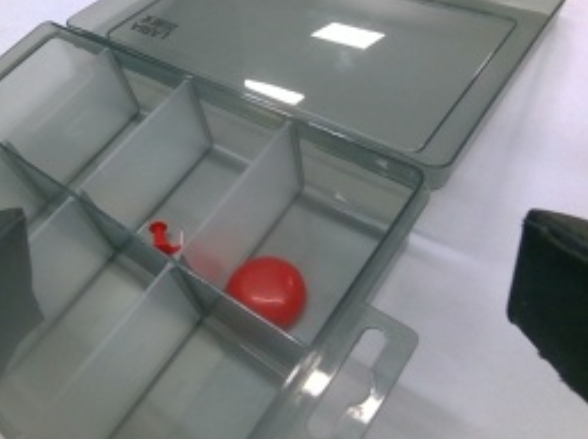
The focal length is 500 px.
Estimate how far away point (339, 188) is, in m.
0.200
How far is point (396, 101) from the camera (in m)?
0.217
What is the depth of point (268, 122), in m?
0.183
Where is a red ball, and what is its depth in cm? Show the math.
Pixel: (266, 291)
Edges: (241, 267), (303, 307)
Size in pixels = √((303 - 241)² + (307 - 267)²) = 74 px
Real size ≈ 2.6 cm
Depth = focal length · real size / size in pixels = 500 · 2.6 / 74 = 17.6 cm
